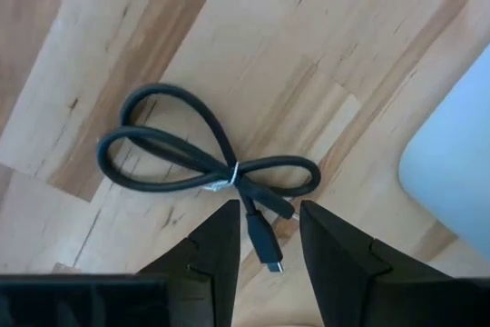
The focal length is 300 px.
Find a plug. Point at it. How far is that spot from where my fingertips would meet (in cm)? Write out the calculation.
Where the fingertips would meet: pixel (270, 217), depth: about 11.0 cm
Plug: pixel (260, 231), depth: about 15.2 cm
Ahead = object depth - fingertip depth = 15.2 - 11.0 = 4.2 cm
Right of the fingertips: about -0.1 cm
Down from the fingertips: about 1.4 cm
Distance = sqrt(ahead^2 + right^2 + down^2) = sqrt(4.2^2 + (-0.1)^2 + 1.4^2) = 4.4 cm
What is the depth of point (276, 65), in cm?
13.5
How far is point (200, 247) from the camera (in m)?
0.069
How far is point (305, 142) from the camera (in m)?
0.152
